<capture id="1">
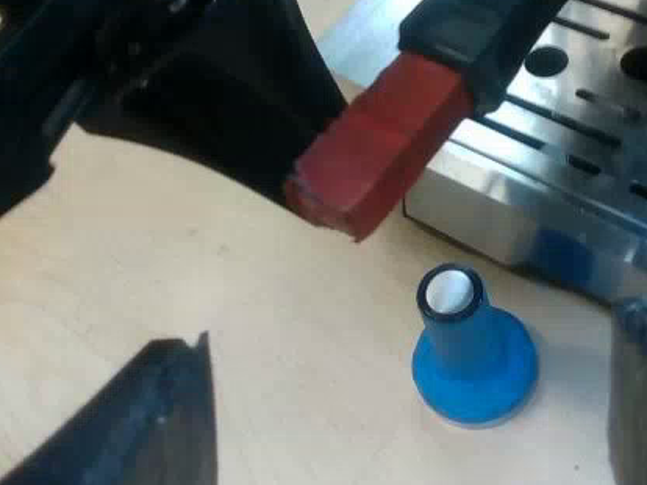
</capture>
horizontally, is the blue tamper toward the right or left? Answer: Right.
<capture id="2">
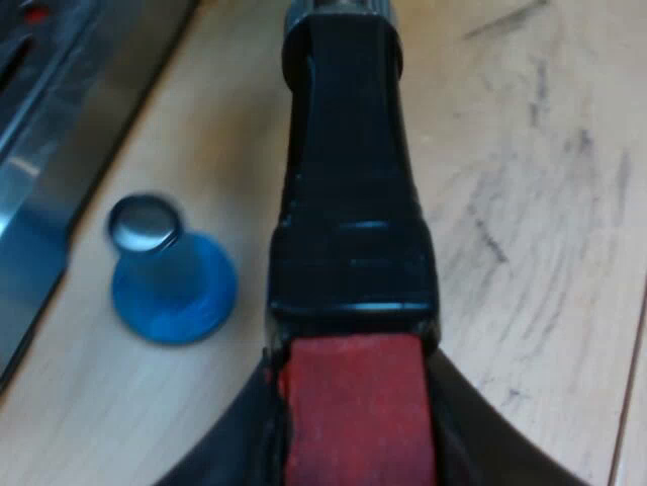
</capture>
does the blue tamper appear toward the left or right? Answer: Left.
